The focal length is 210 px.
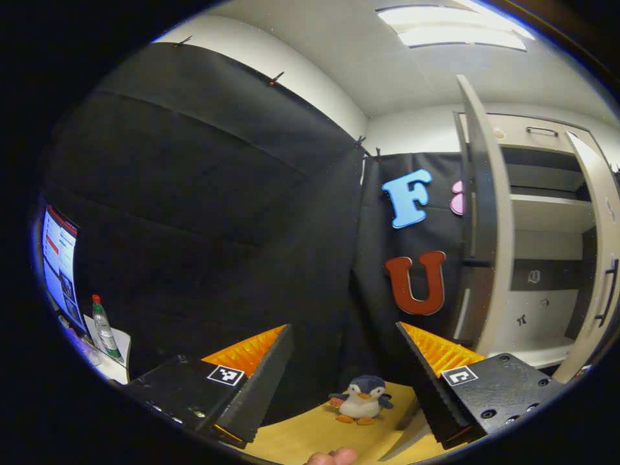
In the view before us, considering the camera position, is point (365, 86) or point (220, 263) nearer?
point (220, 263)

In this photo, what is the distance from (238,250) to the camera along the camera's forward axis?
25.10 inches

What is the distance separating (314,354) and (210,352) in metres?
0.463

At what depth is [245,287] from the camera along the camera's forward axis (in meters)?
0.639

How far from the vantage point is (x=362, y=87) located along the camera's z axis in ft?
4.742

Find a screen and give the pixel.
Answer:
(59,258)

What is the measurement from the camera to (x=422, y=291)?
29.75 inches

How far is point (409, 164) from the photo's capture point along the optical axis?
0.978 metres

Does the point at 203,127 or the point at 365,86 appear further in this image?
the point at 365,86

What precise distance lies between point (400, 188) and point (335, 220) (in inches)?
15.63

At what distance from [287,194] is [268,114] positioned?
37.7 centimetres

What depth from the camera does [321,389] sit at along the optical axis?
30.08 inches

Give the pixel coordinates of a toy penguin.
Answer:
(361, 398)

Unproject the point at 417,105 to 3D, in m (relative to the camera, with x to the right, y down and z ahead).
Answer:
(0.977, -1.444, 1.460)

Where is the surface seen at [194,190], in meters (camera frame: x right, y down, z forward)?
(-0.350, -0.140, 0.535)

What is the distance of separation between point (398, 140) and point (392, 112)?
53.2 centimetres

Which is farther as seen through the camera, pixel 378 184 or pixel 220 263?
pixel 378 184

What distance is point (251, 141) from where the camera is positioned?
64.6 cm

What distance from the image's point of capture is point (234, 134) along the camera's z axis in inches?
23.42
